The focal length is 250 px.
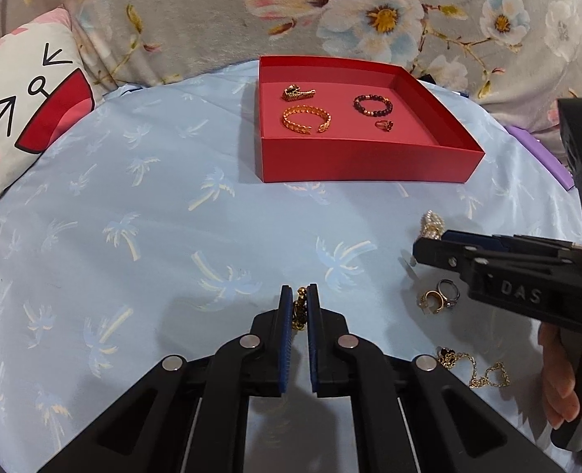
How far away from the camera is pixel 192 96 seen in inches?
12.66

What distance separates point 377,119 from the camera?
30.5 centimetres

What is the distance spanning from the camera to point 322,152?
0.200 meters

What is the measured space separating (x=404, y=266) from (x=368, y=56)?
47.0cm

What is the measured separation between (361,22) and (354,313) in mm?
504

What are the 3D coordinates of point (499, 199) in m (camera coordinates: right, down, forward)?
(0.261, -0.044, 0.236)

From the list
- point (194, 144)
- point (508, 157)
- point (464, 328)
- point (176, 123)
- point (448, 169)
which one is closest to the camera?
point (464, 328)

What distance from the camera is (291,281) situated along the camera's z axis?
6.33 inches

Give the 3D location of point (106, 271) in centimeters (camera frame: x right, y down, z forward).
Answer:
(-13.7, 2.8, 15.1)

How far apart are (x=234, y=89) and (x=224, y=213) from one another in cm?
25.8

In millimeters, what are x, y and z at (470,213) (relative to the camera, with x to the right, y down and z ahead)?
(188, -23, 216)

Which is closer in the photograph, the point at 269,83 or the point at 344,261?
the point at 344,261

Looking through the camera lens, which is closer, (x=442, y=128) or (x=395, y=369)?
(x=395, y=369)

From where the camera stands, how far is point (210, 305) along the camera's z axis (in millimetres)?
146

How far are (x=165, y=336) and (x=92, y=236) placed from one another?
12.0cm

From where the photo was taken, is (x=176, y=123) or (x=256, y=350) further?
(x=176, y=123)

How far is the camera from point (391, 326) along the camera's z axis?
142 mm

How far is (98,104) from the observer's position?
1.065 ft

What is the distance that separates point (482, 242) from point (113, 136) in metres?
0.433

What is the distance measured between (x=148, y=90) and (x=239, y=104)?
0.210 meters

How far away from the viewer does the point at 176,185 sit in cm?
21.5

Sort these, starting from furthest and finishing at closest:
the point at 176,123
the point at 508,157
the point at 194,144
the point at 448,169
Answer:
the point at 508,157 → the point at 176,123 → the point at 194,144 → the point at 448,169

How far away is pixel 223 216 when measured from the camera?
0.194 metres
